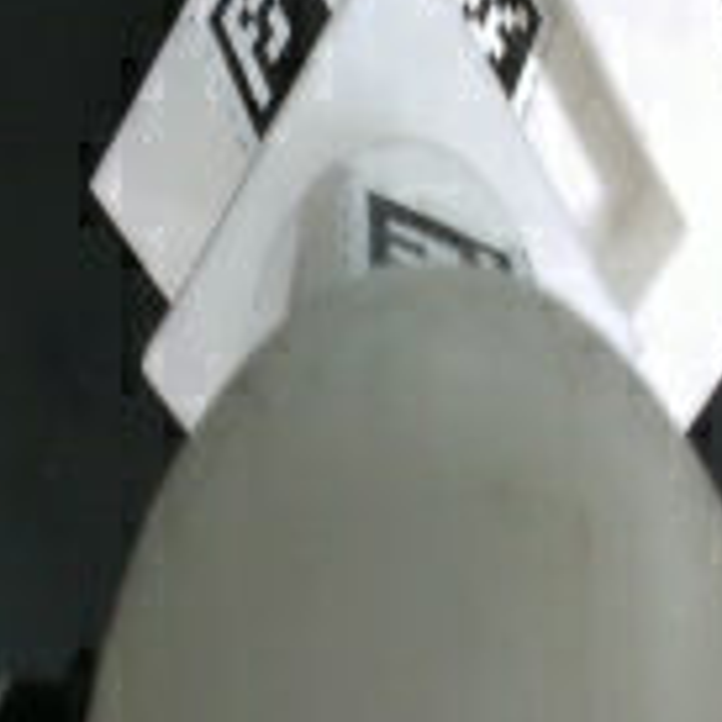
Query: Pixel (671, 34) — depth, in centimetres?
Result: 15.6
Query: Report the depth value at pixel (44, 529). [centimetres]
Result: 20.5
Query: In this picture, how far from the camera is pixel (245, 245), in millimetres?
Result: 128
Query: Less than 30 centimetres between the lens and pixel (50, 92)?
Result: yes
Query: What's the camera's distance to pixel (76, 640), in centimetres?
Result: 21.2
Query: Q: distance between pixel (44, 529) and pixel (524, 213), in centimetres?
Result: 13.3
